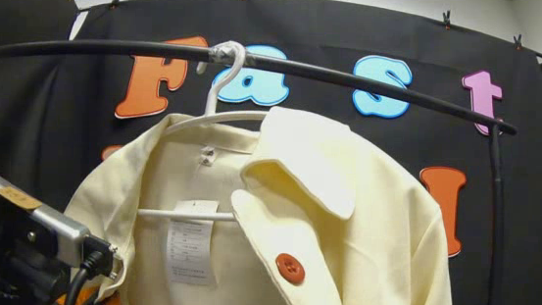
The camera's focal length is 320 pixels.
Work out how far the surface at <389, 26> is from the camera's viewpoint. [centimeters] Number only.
104.4

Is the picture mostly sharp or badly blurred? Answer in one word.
Sharp

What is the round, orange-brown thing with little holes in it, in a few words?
A button

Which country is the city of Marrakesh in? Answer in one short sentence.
Marrakesh is in Morocco.

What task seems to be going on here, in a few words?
Hanging up a garment

